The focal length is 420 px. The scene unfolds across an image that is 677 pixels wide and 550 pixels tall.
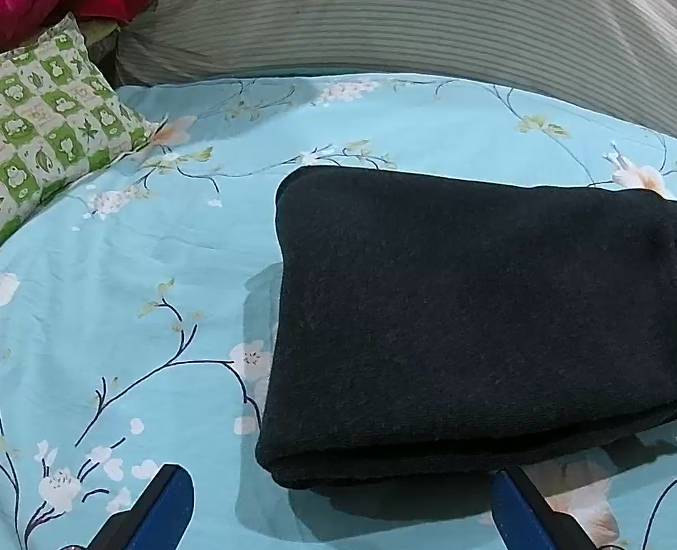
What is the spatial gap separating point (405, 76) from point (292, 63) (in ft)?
0.532

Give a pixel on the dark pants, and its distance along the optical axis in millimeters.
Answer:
[487,326], 148 millimeters

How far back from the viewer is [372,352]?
137mm

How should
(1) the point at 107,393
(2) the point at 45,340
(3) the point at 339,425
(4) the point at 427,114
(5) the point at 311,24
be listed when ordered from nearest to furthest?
1. (3) the point at 339,425
2. (1) the point at 107,393
3. (2) the point at 45,340
4. (4) the point at 427,114
5. (5) the point at 311,24

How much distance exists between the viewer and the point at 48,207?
13.21 inches

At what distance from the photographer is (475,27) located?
0.471m

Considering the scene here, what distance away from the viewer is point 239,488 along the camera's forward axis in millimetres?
148

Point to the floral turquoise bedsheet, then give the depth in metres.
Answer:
(77, 319), 0.228 metres

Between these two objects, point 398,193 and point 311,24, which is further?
point 311,24

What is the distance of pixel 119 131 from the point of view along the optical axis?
436 millimetres

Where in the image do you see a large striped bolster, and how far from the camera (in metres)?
(487,11), 0.454 metres

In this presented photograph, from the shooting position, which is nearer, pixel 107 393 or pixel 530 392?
pixel 530 392

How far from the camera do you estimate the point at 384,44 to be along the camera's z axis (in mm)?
514

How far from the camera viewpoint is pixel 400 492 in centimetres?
14.7

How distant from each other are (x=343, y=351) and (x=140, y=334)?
0.142m

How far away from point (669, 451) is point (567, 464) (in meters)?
0.070

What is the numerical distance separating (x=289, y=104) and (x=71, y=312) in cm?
36.2

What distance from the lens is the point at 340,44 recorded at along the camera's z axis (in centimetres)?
52.6

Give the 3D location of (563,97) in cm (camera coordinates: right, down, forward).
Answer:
(30.6, -26.2, 49.3)

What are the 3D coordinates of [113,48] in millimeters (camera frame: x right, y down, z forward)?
(-381, -413, 581)
